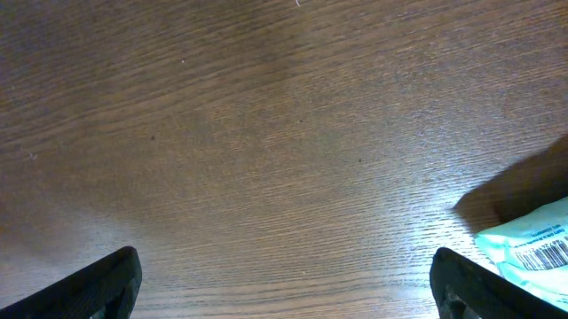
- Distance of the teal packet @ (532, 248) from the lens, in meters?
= 0.155
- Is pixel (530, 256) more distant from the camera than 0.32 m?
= Nope.
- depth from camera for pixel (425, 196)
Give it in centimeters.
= 18.4
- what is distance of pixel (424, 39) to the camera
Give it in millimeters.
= 160
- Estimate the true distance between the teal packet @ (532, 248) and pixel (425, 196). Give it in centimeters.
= 5.8
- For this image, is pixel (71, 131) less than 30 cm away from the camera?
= Yep.
